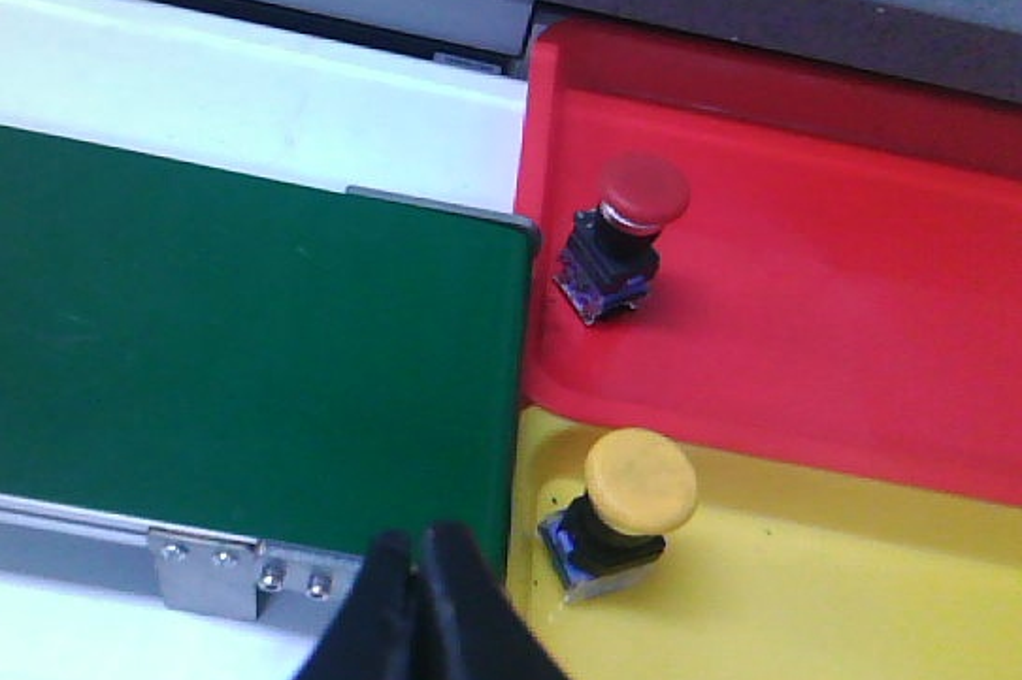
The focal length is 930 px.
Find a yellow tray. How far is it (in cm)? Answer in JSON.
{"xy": [817, 656], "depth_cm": 35.4}
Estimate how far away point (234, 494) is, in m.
0.29
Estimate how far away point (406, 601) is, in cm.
9.2
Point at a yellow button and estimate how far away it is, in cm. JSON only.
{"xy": [640, 477], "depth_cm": 30.3}
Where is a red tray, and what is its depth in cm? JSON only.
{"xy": [828, 323], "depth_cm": 44.5}
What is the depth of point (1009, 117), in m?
0.49
